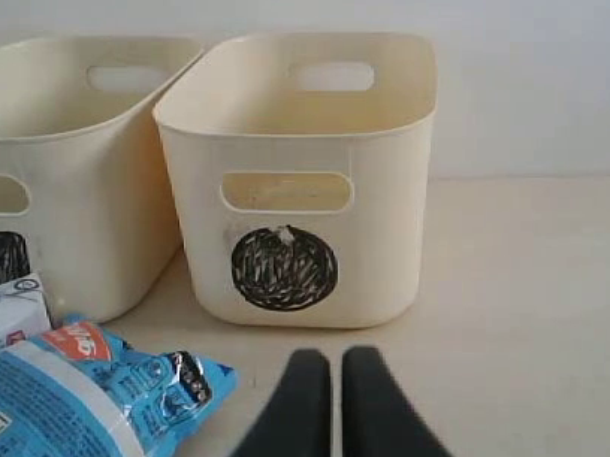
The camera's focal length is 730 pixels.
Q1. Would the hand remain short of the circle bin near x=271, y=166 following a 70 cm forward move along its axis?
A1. no

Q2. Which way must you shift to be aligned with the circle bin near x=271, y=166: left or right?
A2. left

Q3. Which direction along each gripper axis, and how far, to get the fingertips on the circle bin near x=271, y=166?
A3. left: 3.6 cm, down: 5.7 cm, forward: 30.2 cm

